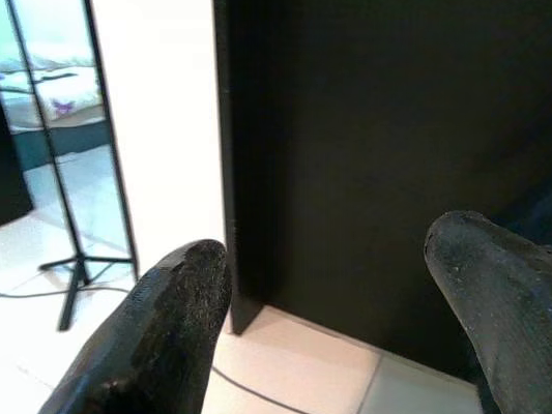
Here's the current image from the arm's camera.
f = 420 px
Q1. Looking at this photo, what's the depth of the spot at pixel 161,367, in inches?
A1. Roughly 2.5 inches.

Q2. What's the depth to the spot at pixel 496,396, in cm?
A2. Estimated at 7.3 centimeters.

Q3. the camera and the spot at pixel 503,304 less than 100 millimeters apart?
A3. Yes

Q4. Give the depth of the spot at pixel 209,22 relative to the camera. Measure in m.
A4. 0.830 meters, roughly.

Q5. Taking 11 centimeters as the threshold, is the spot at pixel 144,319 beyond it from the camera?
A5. No

